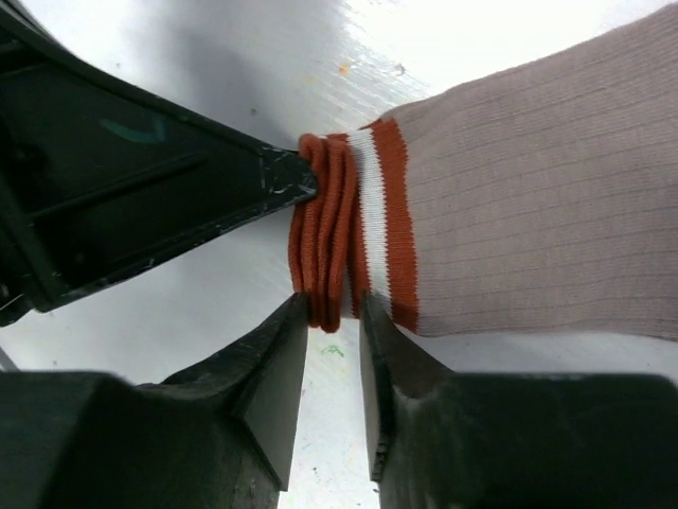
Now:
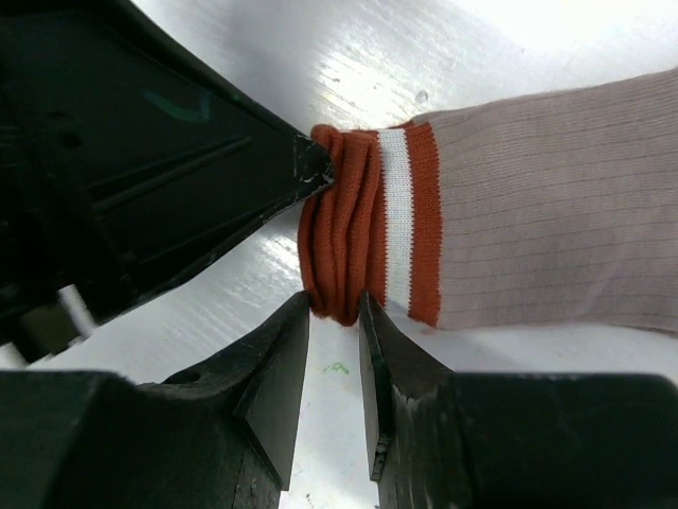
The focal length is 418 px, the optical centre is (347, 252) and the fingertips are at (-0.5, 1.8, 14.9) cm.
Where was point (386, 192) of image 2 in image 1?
[360, 195]
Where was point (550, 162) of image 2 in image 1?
[521, 147]
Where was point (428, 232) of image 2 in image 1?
[400, 234]
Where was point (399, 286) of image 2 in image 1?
[380, 291]
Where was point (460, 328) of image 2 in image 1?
[442, 334]
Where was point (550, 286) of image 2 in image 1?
[539, 288]
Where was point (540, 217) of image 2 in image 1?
[521, 210]
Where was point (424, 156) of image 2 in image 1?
[392, 154]
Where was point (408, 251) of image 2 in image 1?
[383, 255]
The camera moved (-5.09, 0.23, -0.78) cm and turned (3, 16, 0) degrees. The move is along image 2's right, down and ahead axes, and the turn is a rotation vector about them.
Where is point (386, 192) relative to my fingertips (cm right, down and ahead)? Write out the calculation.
Same point in image 1: (360, 195)
Lens distortion: small
With the camera's turn undone = (360, 195) rotated by (-3, -16, 0) degrees = (241, 216)
Parallax in x = 241 - 386 = -145 px
Pixels from centre = 241 - 347 = -106 px
Depth = (focal length * move right - pixels from centre * move ahead) / parallax = (418 * (-5.09) - (-106) * (-0.78)) / (-145) = (-2127.62 - 82.68) / (-145) = -2210.3 / (-145) = 15.2 cm
Right of the camera = (x - centre x) * depth / focal length = (386 - 347) * 15.2 / 418 = 1.4 cm
Down from the camera = (y - centre y) * depth / focal length = (192 - 252) * 15.2 / 418 = -2.2 cm
From the fingertips = (right, down, depth) - fingertips = (1.4, -2.2, 15.2) - (-0.5, 1.8, 14.9) = (1.9, -4.0, 0.3) cm
Would closing now pinch that exact spot? no
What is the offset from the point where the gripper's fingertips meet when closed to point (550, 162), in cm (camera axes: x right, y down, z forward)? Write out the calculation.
Same point in image 1: (521, 147)
Lens distortion: small
With the camera's turn undone = (521, 147) rotated by (-3, -16, 0) degrees = (394, 177)
Parallax in x = 394 - 550 = -156 px
Pixels from centre = 394 - 347 = 47 px
Depth = (focal length * move right - pixels from centre * move ahead) / parallax = (418 * (-5.09) - 47 * (-0.78)) / (-156) = (-2127.62 - (-36.66)) / (-156) = -2090.96 / (-156) = 13.4 cm
Right of the camera = (x - centre x) * depth / focal length = (550 - 347) * 13.4 / 418 = 6.5 cm
Down from the camera = (y - centre y) * depth / focal length = (162 - 252) * 13.4 / 418 = -2.9 cm
From the fingertips = (right, down, depth) - fingertips = (6.5, -2.9, 13.4) - (-0.5, 1.8, 14.9) = (7.0, -4.7, -1.5) cm
Would closing now pinch that exact spot? no
